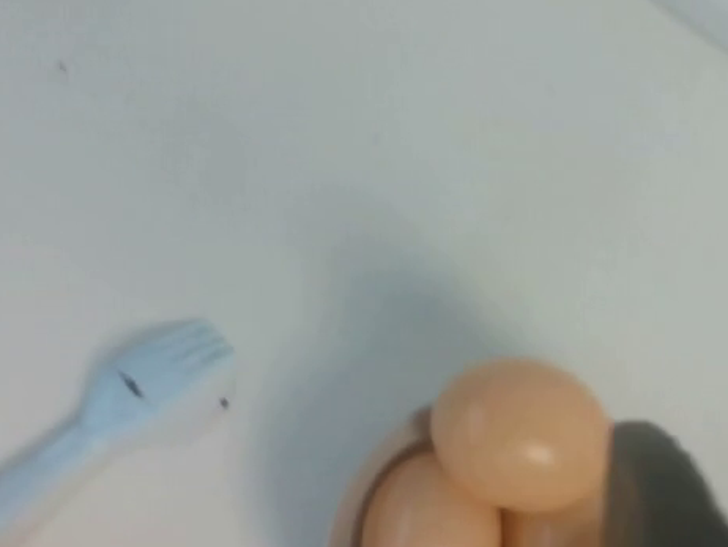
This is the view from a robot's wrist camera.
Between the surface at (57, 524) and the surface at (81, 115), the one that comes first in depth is the surface at (57, 524).
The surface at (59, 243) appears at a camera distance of 34.5 centimetres.
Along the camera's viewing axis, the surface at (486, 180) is 38.1 centimetres out.
